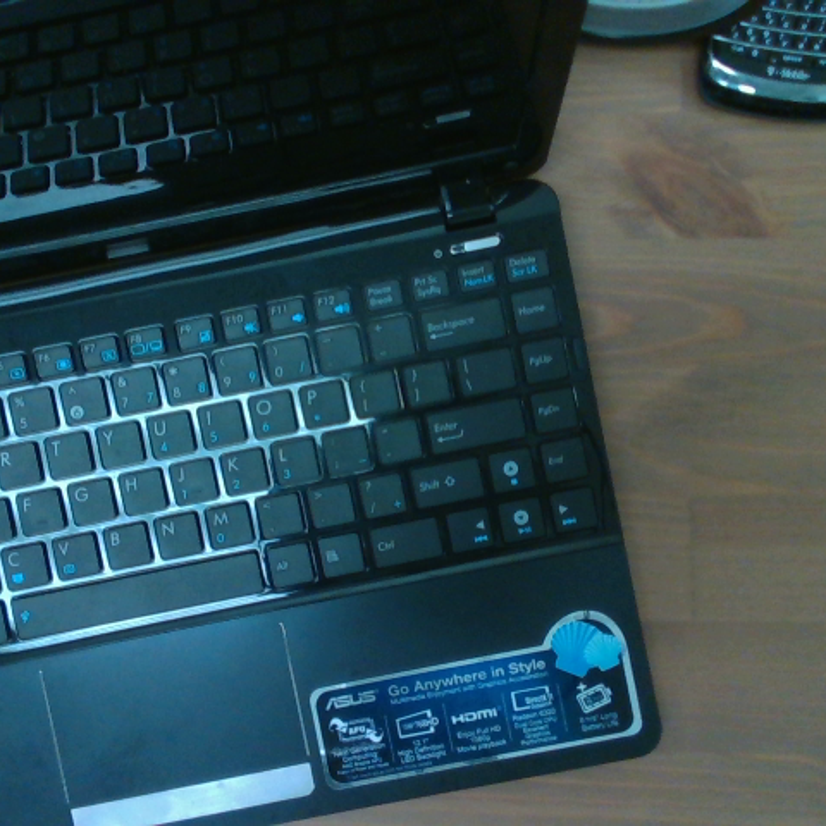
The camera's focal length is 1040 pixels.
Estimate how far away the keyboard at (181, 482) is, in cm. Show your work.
Actual size: about 11.9 cm
Edge pixels: (143, 286), (207, 613)
Apparent size = sqrt((207 - 143)^2 + (613 - 286)^2) = 333 px
Depth = focal length * actual size / apparent size = 1040 * 11.9 / 333 = 37.2 cm
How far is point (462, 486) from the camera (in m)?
0.367
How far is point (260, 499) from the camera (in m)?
0.369
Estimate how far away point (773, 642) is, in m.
0.378
